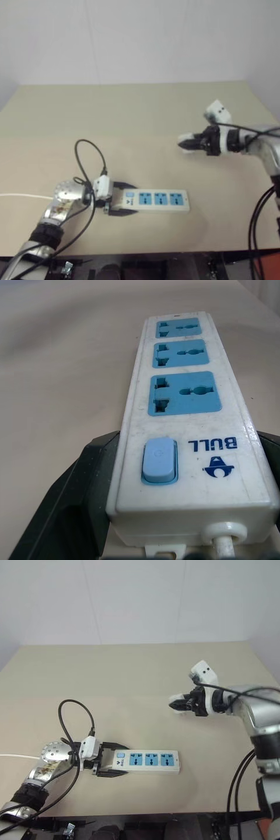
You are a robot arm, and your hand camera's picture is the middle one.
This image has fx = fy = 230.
With the gripper opened to 3 cm, will the power strip near <187, 414> fit between the fingers?
A. No
B. Yes
Answer:
A
